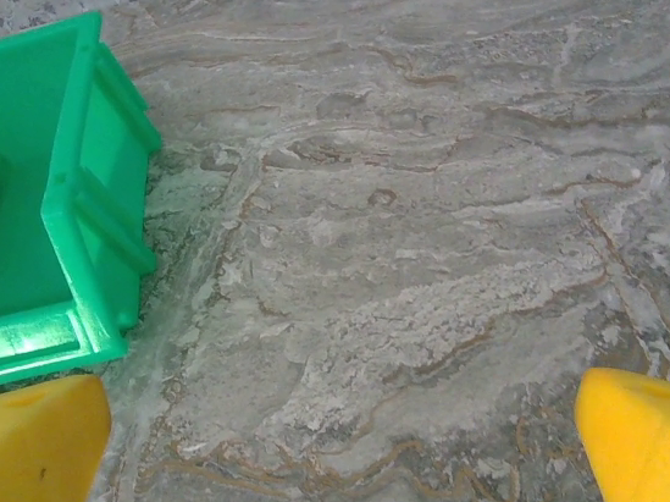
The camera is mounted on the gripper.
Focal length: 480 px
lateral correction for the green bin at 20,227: Left
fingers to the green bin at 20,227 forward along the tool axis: 18.6cm
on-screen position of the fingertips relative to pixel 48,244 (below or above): Below
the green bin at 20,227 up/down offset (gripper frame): 5.6cm down
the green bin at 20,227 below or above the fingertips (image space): Above
